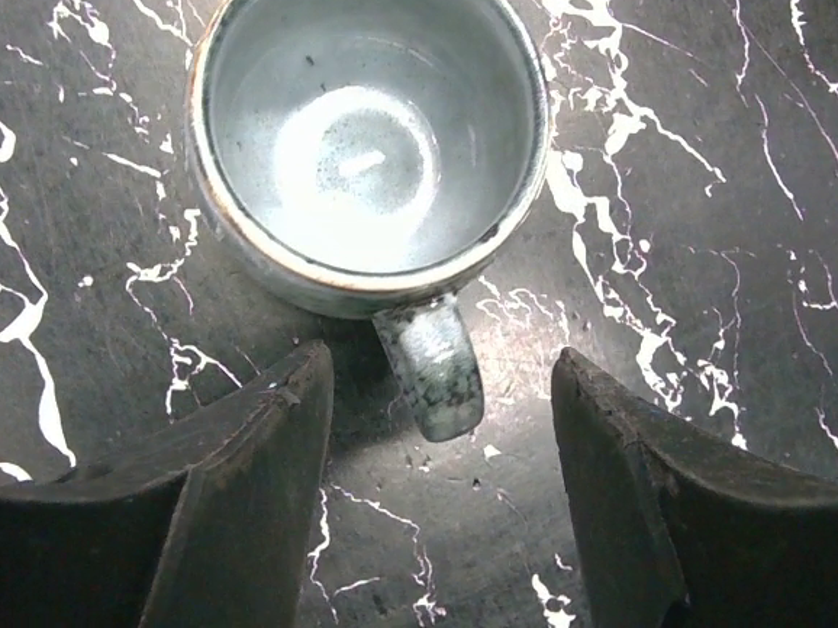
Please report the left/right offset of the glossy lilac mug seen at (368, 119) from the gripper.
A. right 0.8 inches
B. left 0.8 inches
B

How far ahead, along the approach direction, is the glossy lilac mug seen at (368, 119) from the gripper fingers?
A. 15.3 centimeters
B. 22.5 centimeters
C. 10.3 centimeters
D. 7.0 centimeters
D

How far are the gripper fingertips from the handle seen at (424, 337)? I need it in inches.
0.3 inches

